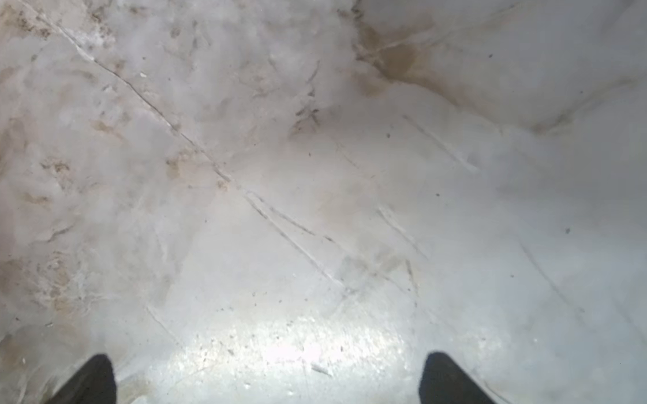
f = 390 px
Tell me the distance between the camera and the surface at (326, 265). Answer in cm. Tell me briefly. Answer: It's roughly 16.0 centimetres from the lens.
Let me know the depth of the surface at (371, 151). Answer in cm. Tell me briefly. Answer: Roughly 14.8 centimetres.
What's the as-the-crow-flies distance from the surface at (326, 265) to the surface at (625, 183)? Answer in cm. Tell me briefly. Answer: I get 10.2 centimetres.
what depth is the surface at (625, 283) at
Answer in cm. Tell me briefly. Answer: It's 14.6 centimetres away.
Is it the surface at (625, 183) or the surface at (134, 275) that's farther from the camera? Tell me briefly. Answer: The surface at (134, 275) is more distant.
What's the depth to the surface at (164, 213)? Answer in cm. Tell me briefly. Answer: Close to 16.6 centimetres.
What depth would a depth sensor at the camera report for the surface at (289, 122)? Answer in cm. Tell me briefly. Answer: That's 15.0 centimetres.
